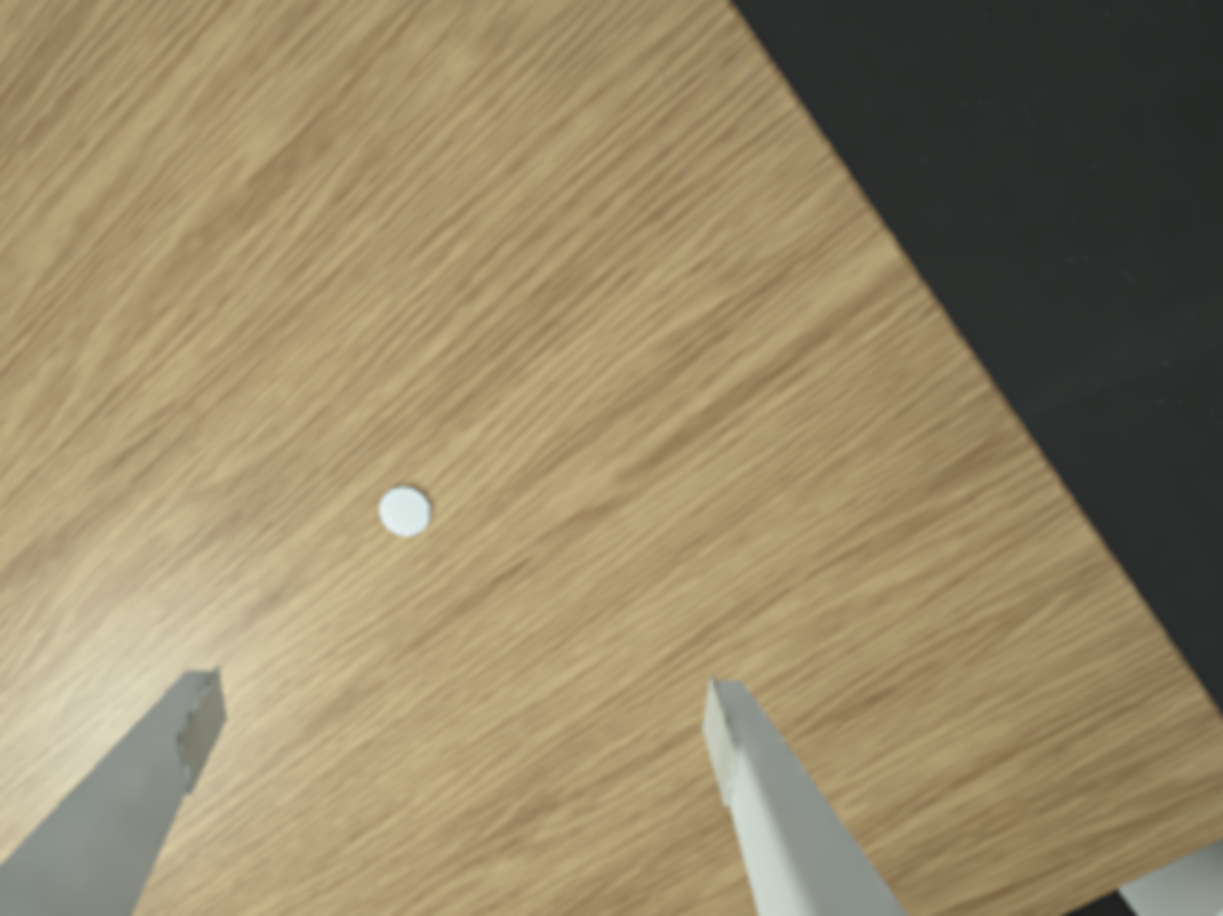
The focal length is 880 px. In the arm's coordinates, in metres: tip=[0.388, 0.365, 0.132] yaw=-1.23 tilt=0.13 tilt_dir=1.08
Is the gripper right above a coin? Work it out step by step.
Coin: pixel (405, 511)
Spot straight below the gripper: (529, 467)
Gap right in the picture: about -0.051 m
Gap up in the picture: about -0.020 m
Picture right, in the arm's axes = (cos(yaw), sin(yaw)) = (cos(-1.23), sin(-1.23)) = (0.334, -0.942)
Picture up, in the arm's axes = (-sin(yaw), cos(yaw)) = (0.942, 0.334)
Move = gap right * picture right + gap up * picture up = -0.051 * (0.334, -0.942) + (-0.020) * (0.942, 0.334) = (-0.036, 0.041) m
Target = tip + move = (0.388, 0.365) + (-0.036, 0.041) = (0.352, 0.406) m
Distance to move = sqrt((-0.036)^2 + 0.041^2) = 0.055 m
Lined up (within 0.02 m)? 0.055 >= 0.02, so no
